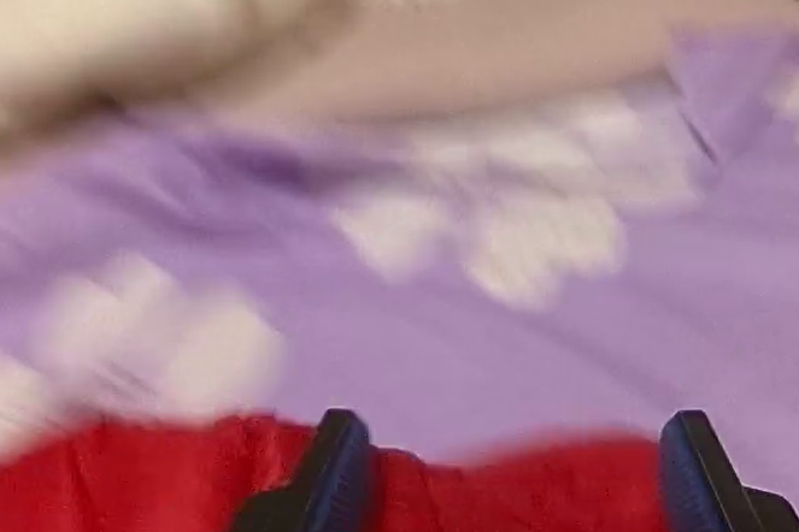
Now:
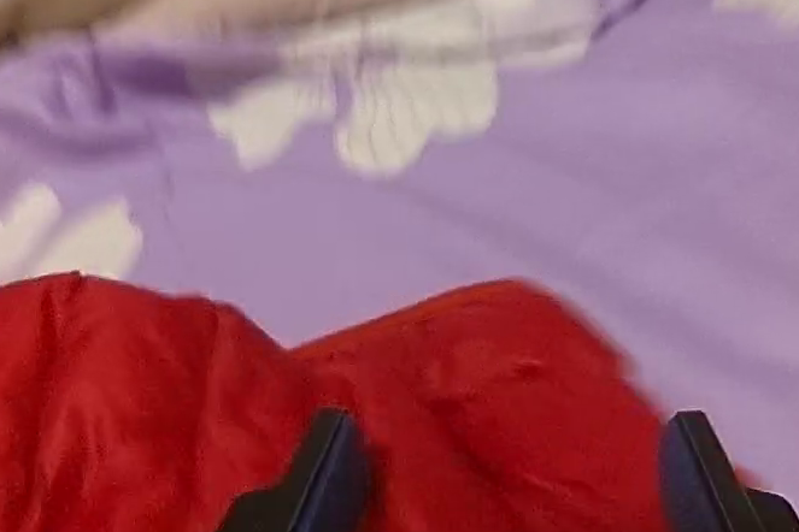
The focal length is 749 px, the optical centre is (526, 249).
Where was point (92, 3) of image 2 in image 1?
[194, 71]
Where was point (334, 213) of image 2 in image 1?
[484, 346]
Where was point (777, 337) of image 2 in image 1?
out of view
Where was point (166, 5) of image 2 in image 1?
[282, 93]
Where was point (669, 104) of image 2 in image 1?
[770, 261]
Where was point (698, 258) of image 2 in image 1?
out of view
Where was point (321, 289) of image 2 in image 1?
[484, 423]
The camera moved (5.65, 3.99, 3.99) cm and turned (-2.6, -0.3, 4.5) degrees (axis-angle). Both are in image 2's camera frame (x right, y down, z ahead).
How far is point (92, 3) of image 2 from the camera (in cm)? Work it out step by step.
Match in image 1: (194, 71)
Lens distortion: too large to triangulate
Depth by eye: about 38.8 cm
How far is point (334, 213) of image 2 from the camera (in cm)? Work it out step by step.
Match in image 1: (484, 346)
Lens distortion: small
Corrected for the turn = (484, 346) rotated by (2.6, 0.3, -4.5) degrees = (494, 314)
Disparity in x = 494 - 334 = 160 px
Pixels from centre = 494 - 526 = -32 px
Depth = (focal length * move right - pixels from centre * move ahead) / disparity = (749 * 5.65 - (-32) * 3.99) / 160 = (4231.85 - (-127.68)) / 160 = 4359.53 / 160 = 27.2 cm
